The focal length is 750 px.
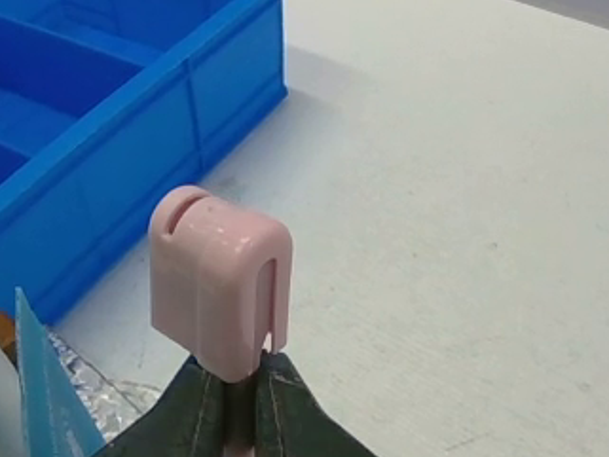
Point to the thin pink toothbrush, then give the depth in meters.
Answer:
[217,281], 0.113 meters

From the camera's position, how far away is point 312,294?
14.14 inches

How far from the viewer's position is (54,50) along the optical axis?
16.48 inches

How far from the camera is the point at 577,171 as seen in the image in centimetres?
41.6

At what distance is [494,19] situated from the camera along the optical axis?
0.521 metres

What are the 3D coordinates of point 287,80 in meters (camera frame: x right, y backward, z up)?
(-0.012, -0.480, 0.093)

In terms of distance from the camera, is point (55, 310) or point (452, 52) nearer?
point (55, 310)

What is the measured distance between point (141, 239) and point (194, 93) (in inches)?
3.15

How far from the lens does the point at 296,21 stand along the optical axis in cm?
52.8

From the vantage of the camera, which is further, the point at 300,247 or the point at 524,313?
the point at 300,247

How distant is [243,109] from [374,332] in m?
0.157

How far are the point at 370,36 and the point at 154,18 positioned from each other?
14.3cm

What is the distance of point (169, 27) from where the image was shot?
1.577ft

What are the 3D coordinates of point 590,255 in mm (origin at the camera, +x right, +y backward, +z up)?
(139, -374, -13)

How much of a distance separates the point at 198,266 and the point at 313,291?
24.9cm

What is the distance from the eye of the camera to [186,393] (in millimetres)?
114

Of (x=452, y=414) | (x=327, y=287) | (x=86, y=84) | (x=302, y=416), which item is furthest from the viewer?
(x=86, y=84)

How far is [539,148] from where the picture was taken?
1.408 feet
